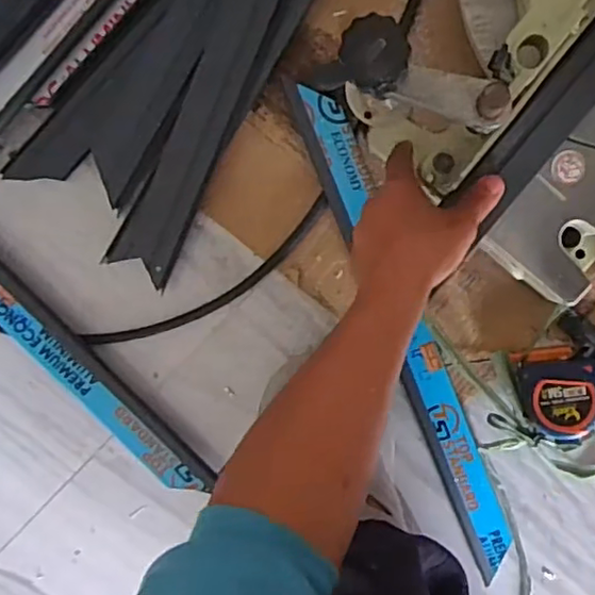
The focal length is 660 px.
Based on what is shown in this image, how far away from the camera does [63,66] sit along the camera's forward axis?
601 mm

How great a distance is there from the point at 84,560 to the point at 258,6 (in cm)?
53.7

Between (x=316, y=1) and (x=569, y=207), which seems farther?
(x=316, y=1)

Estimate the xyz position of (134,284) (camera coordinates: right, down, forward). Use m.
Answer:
(-0.140, -0.009, 0.624)

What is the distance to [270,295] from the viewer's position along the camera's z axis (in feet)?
1.998

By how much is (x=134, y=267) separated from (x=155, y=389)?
0.376 feet

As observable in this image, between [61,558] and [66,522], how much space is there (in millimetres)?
39

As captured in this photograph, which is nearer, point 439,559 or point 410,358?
point 439,559

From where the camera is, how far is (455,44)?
22.25 inches

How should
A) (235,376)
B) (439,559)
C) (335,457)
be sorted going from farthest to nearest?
(235,376), (439,559), (335,457)

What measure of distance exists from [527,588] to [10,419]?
0.524 meters

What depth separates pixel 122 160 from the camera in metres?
0.604

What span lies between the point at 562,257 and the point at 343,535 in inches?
11.08

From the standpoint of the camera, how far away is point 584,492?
59.1cm

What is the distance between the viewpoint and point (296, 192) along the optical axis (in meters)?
0.597

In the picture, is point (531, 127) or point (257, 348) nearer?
point (531, 127)

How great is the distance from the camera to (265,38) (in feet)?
1.817

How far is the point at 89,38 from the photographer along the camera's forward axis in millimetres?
595

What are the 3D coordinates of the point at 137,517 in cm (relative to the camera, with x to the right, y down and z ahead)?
(-14.9, 21.5, 66.0)

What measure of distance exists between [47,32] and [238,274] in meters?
0.246

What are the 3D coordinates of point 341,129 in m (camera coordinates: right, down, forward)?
(0.041, -0.140, 0.562)

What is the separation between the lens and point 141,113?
1.951 ft

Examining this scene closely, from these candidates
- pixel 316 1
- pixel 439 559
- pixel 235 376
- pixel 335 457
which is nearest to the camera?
pixel 335 457
